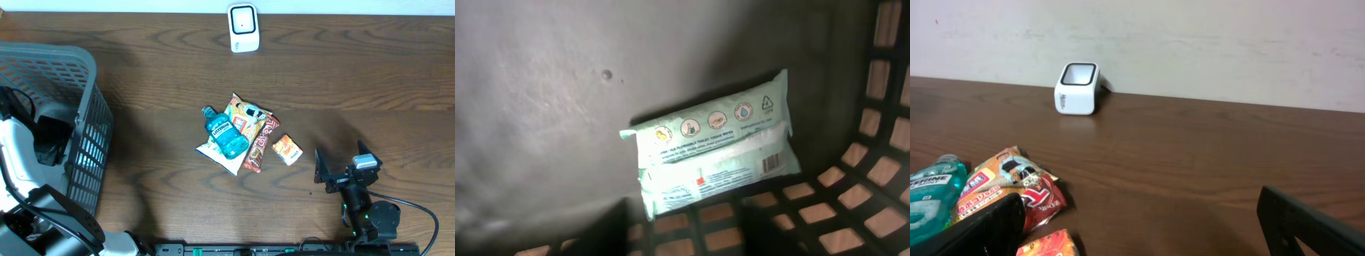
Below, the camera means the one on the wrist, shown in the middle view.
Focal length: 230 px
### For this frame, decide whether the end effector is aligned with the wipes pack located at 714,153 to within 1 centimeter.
No

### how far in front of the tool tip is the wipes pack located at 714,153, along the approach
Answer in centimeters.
6.3 centimeters

